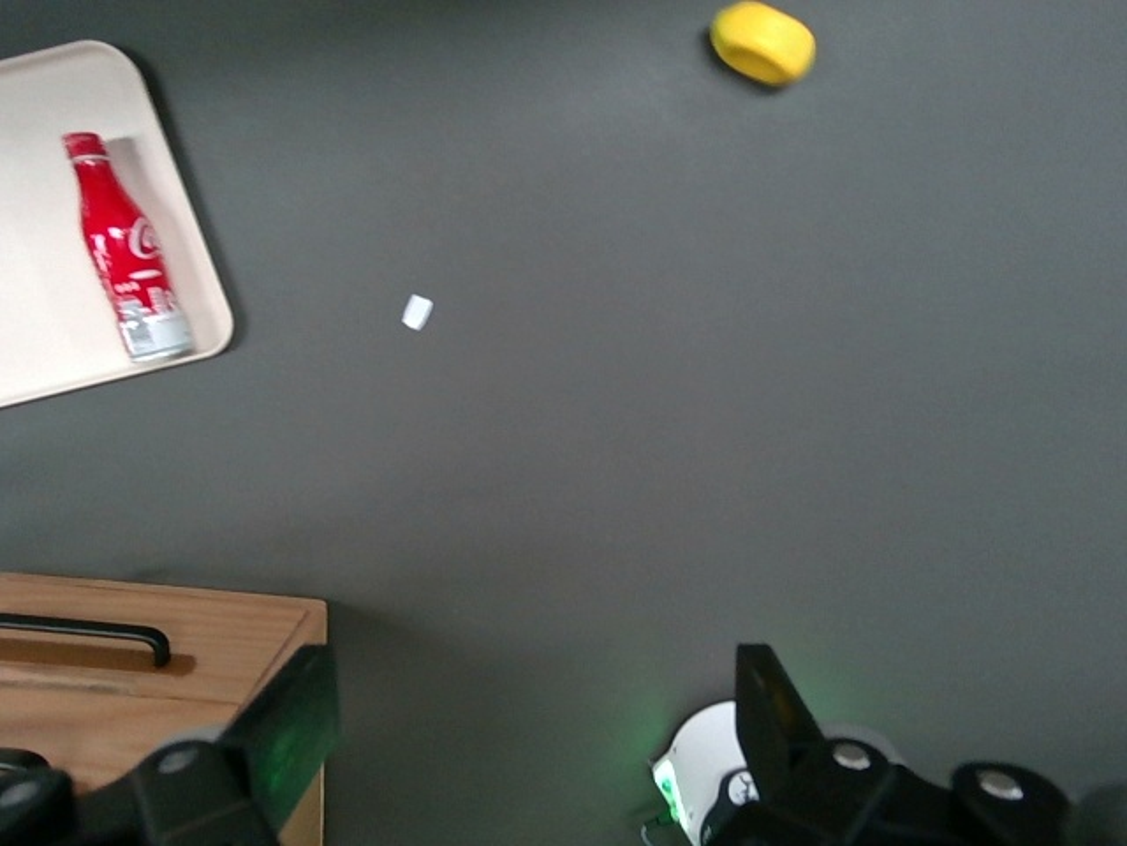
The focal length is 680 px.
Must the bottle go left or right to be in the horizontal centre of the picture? right
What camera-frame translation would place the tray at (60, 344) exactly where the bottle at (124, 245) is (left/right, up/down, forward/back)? 9.2 cm to the right, 7.8 cm up, 5.0 cm back
